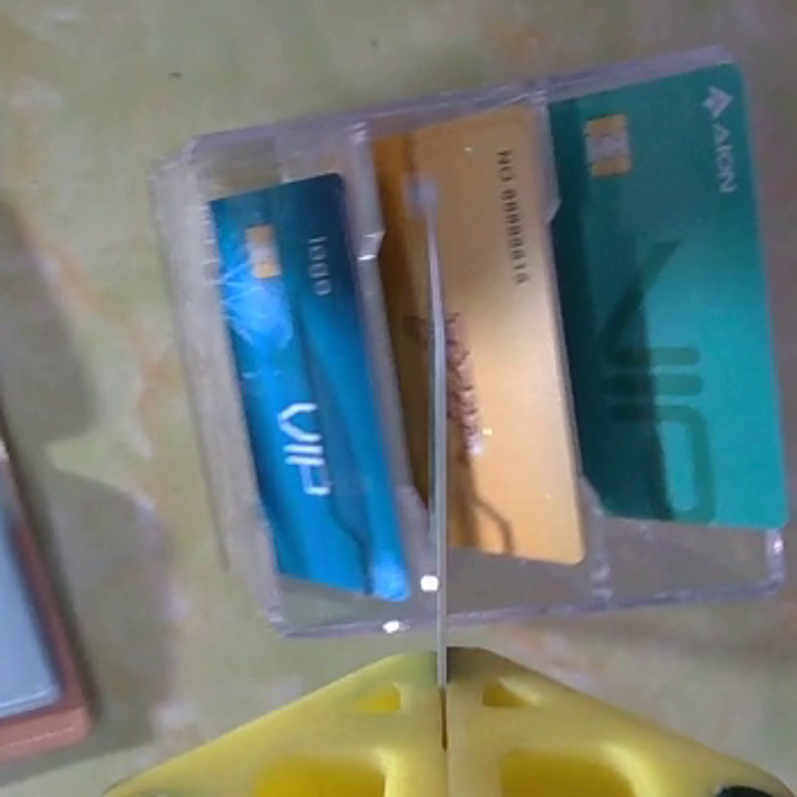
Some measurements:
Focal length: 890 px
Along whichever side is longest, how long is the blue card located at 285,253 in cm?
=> 8.7
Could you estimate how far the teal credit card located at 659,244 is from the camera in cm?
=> 16.8
